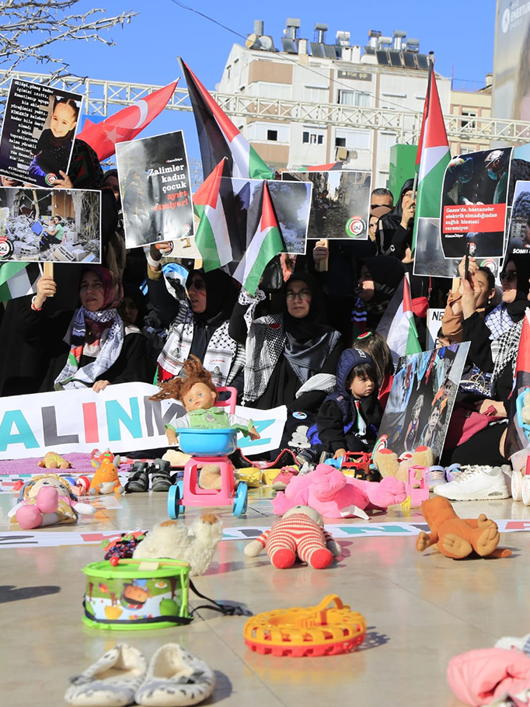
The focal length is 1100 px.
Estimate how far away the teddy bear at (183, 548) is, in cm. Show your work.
Opposite edges: (136, 546), (217, 545)
True size across the view ≈ 30.4 cm
Size in the image = √((217 − 136)² + (546 − 545)²) = 81 px
Distance from the camera = focal length × true size ÷ size in the image = 1100 × 30.4 ÷ 81 = 412.8 cm
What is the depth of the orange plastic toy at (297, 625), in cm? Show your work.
Opposite edges: (248, 647), (363, 616)
True size across the view ≈ 36.3 cm
Size in the image = √((363 − 248)² + (647 − 616)²) = 119 px
Distance from the camera = focal length × true size ÷ size in the image = 1100 × 36.3 ÷ 119 = 335.5 cm
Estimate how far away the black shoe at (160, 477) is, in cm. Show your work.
Opposite edges: (160, 458), (160, 491)
True size across the view ≈ 22.0 cm
Size in the image = 491 − 458 = 33 px
Distance from the camera = focal length × true size ÷ size in the image = 1100 × 22.0 ÷ 33 = 733.3 cm
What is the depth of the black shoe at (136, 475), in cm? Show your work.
Opposite edges: (137, 461), (137, 492)
True size across the view ≈ 20.6 cm
Size in the image = 492 − 461 = 31 px
Distance from the camera = focal length × true size ÷ size in the image = 1100 × 20.6 ÷ 31 = 731.0 cm
